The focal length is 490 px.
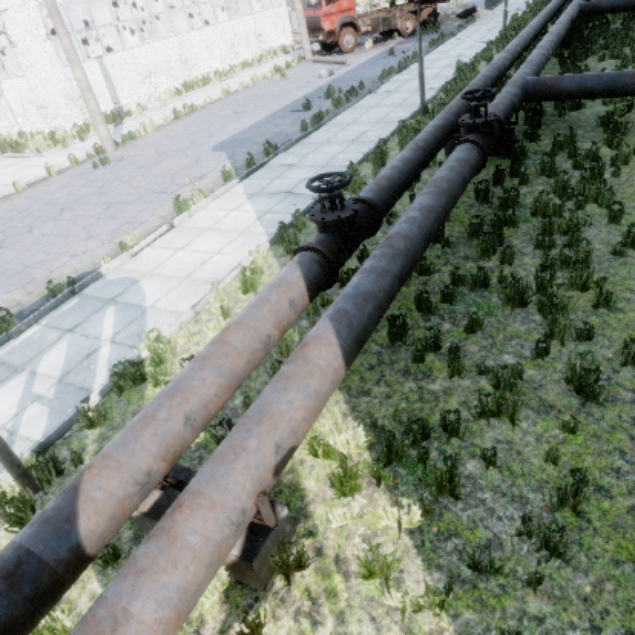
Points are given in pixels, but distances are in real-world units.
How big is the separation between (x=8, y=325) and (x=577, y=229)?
1012cm

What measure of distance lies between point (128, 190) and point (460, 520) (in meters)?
13.7

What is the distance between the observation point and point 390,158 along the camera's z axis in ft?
43.0

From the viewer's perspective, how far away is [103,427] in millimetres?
6452

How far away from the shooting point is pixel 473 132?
31.3 ft

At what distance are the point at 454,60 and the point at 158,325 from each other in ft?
67.5

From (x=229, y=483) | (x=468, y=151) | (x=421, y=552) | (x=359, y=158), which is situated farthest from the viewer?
(x=359, y=158)

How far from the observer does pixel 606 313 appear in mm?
6564

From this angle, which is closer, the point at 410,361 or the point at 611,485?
the point at 611,485

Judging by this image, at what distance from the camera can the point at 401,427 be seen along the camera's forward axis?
558 cm

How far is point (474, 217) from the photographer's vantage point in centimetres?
952

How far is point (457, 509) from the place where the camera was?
464 centimetres

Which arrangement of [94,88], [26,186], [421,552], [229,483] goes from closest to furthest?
[229,483] → [421,552] → [26,186] → [94,88]

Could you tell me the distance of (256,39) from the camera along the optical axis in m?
34.4

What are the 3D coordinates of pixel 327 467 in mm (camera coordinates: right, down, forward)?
(108, 1625, 5307)

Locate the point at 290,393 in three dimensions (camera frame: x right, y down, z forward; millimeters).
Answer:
(-247, 698, 4496)

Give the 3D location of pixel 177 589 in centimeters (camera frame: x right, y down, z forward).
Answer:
(-94, 183, 328)

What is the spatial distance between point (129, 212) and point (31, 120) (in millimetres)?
15737

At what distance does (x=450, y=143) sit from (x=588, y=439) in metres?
9.10

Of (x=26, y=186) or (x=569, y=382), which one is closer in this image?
(x=569, y=382)

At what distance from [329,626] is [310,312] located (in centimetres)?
454

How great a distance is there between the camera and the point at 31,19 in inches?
842

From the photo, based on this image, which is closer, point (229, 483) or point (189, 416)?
point (229, 483)
